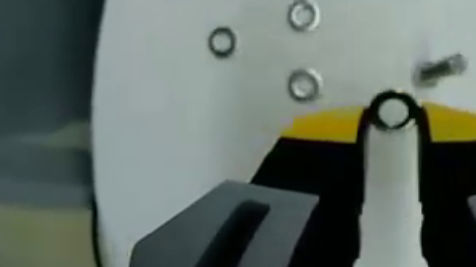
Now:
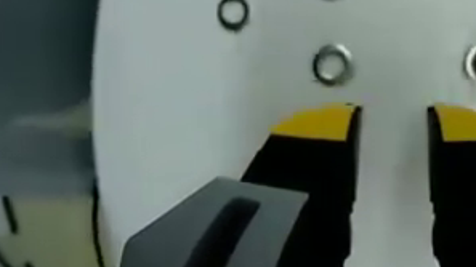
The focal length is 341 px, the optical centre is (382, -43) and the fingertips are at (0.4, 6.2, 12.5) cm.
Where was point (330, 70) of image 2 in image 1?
[303, 89]
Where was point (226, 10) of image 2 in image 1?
[216, 40]
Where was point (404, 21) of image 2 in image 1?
[364, 49]
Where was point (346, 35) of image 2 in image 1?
[316, 61]
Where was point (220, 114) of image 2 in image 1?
[210, 129]
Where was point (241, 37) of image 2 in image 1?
[228, 63]
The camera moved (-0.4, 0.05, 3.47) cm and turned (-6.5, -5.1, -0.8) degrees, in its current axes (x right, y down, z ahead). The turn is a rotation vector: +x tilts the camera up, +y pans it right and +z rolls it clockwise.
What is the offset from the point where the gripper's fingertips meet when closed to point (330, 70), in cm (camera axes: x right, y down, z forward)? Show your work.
In image 1: (303, 89)
Lens distortion: too large to triangulate
Depth ≈ 15.1 cm
Right of the camera ≈ -2.4 cm
Down from the camera ≈ 5.3 cm
From the fingertips = (right, down, depth) − fingertips = (-2.4, 5.3, 15.1) − (0.4, 6.2, 12.5) = (-2.8, -0.9, 2.6) cm
Is that point where the fingertips would close? no
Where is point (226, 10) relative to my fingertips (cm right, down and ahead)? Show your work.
In image 1: (216, 40)
Lens distortion: too large to triangulate
Depth ≈ 15.8 cm
Right of the camera ≈ -7.9 cm
Down from the camera ≈ 2.7 cm
From the fingertips = (right, down, depth) − fingertips = (-7.9, 2.7, 15.8) − (0.4, 6.2, 12.5) = (-8.3, -3.5, 3.3) cm
Is that point where the fingertips would close? no
